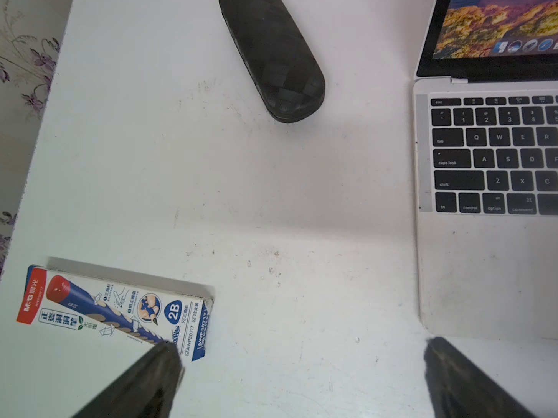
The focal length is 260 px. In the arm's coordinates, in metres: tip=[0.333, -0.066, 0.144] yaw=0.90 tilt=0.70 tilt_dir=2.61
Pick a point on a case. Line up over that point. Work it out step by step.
Case: pixel (271, 50)
Spot straight below the gripper: (320, 302)
Gap right in the picture ≈ -0.040 m
Gap up in the picture ≈ 0.212 m
Picture right, in the arm's axes = (cos(yaw), sin(yaw)) = (cos(0.90), sin(0.90)) = (0.622, 0.783)
Picture up, in the arm's axes = (-sin(yaw), cos(yaw)) = (-0.783, 0.622)
Move = gap right × picture right + gap up × picture up = -0.040 × (0.622, 0.783) + 0.212 × (-0.783, 0.622) = (-0.191, 0.101) m
Target = tip + move = (0.333, -0.066) + (-0.191, 0.101) = (0.142, 0.035) m
Distance to move = √((-0.191)² + 0.101²) = 0.216 m
Lined up to begin with (within 0.02 m)? 0.216 ≥ 0.02, so no
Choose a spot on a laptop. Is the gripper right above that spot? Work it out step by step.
Laptop: pixel (536, 280)
Spot straight below the gripper: (320, 302)
Gap right in the picture ≈ 0.171 m
Gap up in the picture ≈ 0.017 m
Picture right, in the arm's axes = (cos(yaw), sin(yaw)) = (cos(0.90), sin(0.90)) = (0.622, 0.783)
Picture up, in the arm's axes = (-sin(yaw), cos(yaw)) = (-0.783, 0.622)
Move = gap right × picture right + gap up × picture up = 0.171 × (0.622, 0.783) + 0.017 × (-0.783, 0.622) = (0.093, 0.144) m
Target = tip + move = (0.333, -0.066) + (0.093, 0.144) = (0.426, 0.078) m
Distance to move = √(0.093² + 0.144²) = 0.171 m
Lined up (within 0.02 m)? 0.171 ≥ 0.02, so no
